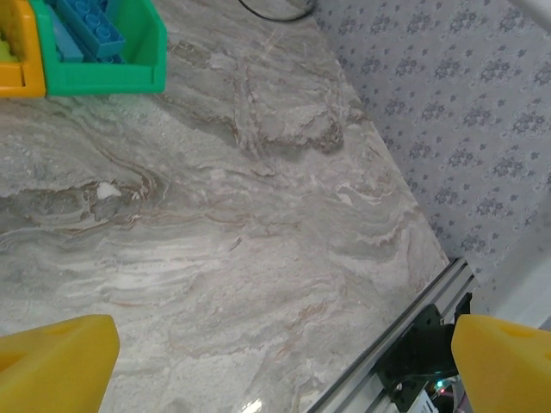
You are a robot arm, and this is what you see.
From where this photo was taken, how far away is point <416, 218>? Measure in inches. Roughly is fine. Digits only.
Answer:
27
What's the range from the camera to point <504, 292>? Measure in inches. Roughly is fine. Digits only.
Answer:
14
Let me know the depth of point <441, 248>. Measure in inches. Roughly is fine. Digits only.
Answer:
27
